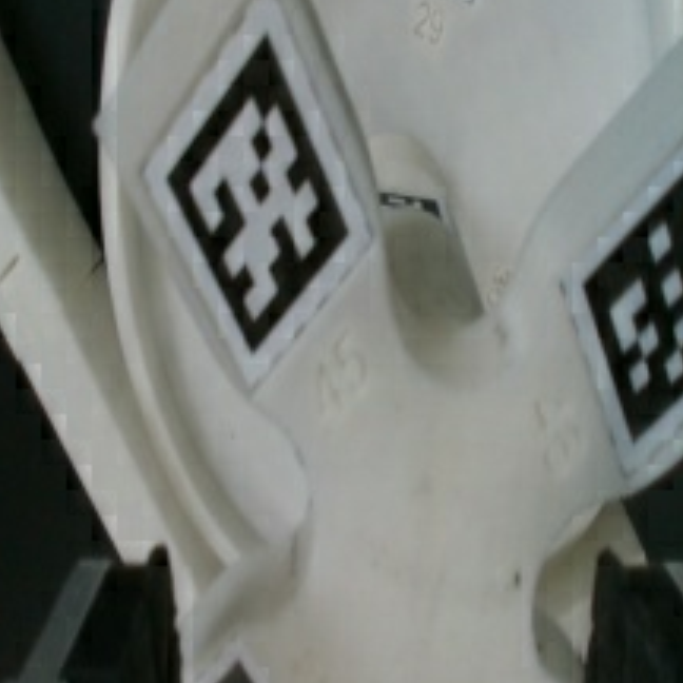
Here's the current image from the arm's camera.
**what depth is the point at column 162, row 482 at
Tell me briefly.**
Estimated at 19.5 centimeters.

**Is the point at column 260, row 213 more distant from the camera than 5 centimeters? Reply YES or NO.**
YES

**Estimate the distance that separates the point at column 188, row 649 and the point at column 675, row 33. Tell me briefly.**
Straight line: 17.4 centimeters.

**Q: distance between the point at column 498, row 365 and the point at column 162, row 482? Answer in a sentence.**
The distance is about 15.0 centimeters.

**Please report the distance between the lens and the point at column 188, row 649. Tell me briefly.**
Estimated at 10.0 centimeters.

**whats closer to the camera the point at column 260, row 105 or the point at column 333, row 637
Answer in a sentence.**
The point at column 260, row 105 is closest.

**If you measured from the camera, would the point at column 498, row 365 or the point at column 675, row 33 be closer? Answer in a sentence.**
The point at column 498, row 365 is closer.

